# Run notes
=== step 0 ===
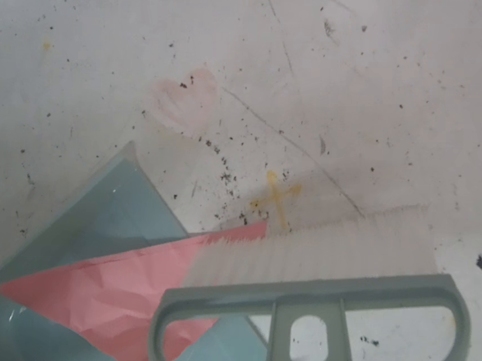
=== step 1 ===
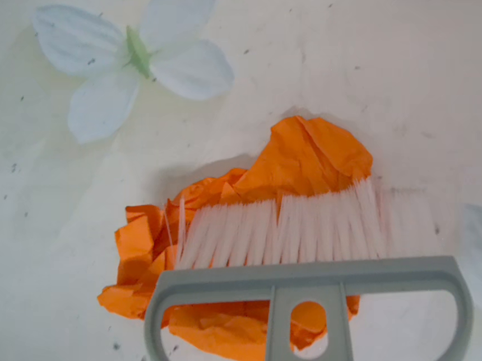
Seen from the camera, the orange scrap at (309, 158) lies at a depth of 0.165 metres.
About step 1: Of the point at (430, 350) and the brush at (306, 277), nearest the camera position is the brush at (306, 277).
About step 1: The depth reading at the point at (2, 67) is 0.231 metres.
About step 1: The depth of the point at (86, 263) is 0.195 metres.
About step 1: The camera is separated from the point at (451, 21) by 0.167 metres.
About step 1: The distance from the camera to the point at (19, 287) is 0.202 metres.
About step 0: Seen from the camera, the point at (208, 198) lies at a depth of 0.192 metres.
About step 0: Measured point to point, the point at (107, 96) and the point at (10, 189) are 0.070 metres apart.
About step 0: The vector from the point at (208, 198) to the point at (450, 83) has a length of 0.126 metres.
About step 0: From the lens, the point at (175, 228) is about 0.196 metres away.
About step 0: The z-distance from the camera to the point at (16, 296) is 0.200 metres.
